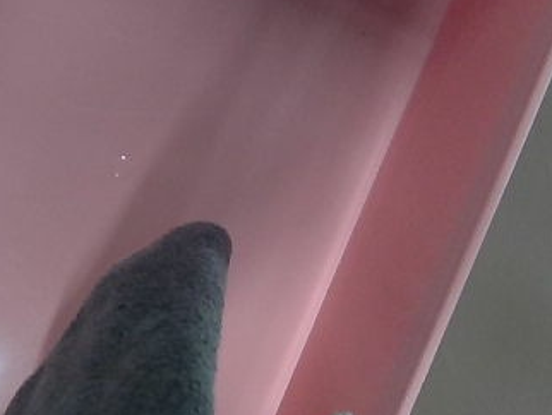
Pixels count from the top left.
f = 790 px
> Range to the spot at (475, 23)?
35.5 centimeters.
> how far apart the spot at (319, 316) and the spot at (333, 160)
7.3 centimeters.
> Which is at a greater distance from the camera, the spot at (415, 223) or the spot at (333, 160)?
The spot at (333, 160).
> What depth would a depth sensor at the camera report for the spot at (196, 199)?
36.1 centimeters.
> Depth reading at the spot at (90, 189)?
34.9 centimeters.
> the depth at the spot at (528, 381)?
40.0 centimeters.
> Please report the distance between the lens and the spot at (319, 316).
37.3 centimeters.
